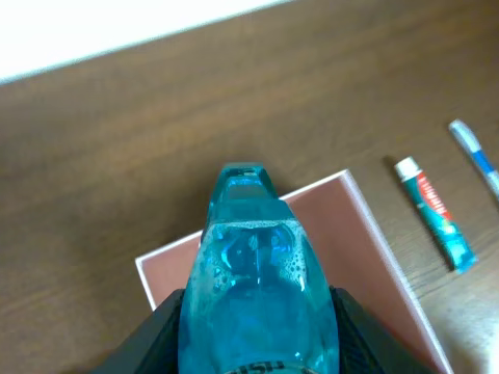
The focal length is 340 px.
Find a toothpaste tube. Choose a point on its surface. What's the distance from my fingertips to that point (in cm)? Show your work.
Where the fingertips would meet: pixel (260, 306), depth ≈ 9.5 cm
Toothpaste tube: pixel (435, 213), depth ≈ 39.4 cm
Forward = object depth − fingertip depth = 39.4 − 9.5 = 29.9 cm
Right of the fingertips ≈ 20.2 cm
Down from the fingertips ≈ -0.3 cm
Distance = √(forward² + right² + down²) = √(29.9² + 20.2² + (-0.3)²) = 36.1 cm
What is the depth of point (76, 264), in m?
0.331
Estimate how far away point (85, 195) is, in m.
0.352
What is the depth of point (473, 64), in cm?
49.7
